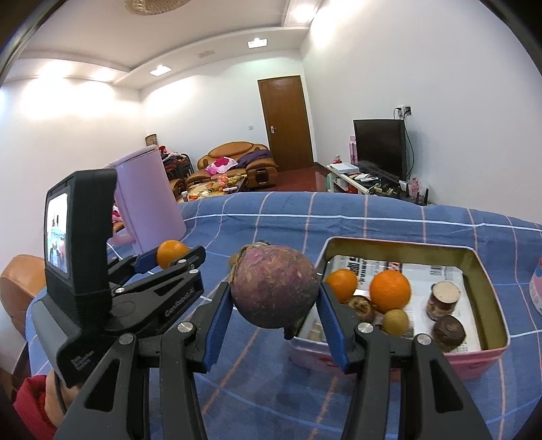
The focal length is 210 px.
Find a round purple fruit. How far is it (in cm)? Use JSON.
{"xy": [275, 287], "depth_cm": 9.5}
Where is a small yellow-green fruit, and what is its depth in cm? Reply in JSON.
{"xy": [396, 321], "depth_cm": 15.2}
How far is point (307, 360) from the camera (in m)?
0.144
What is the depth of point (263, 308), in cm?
9.5
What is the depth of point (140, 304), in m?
0.097
